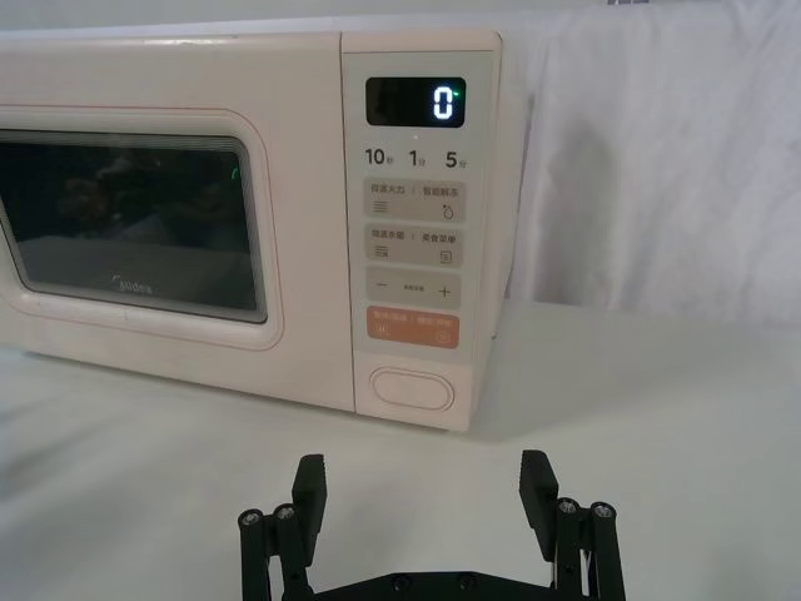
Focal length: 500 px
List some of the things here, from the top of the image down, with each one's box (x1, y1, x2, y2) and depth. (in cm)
1. white curtain: [509, 0, 801, 327]; 54.4 cm
2. pink microwave oven: [0, 28, 527, 429]; 29.4 cm

